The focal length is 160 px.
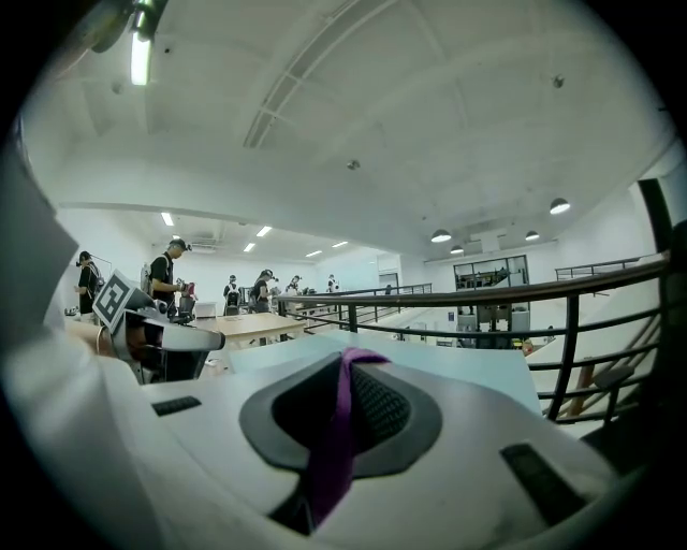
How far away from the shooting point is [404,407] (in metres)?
0.06

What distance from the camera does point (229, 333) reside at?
3.798ft

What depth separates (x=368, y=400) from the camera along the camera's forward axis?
0.275 feet

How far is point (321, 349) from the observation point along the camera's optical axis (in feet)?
3.17

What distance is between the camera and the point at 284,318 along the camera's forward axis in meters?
1.74

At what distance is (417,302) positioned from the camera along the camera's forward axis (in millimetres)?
1162

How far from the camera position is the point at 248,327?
1.37m

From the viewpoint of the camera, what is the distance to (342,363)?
0.10 metres

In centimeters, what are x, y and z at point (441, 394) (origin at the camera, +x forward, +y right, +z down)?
(5.5, 4.3, 5.5)

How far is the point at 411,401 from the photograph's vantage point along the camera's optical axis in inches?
2.22
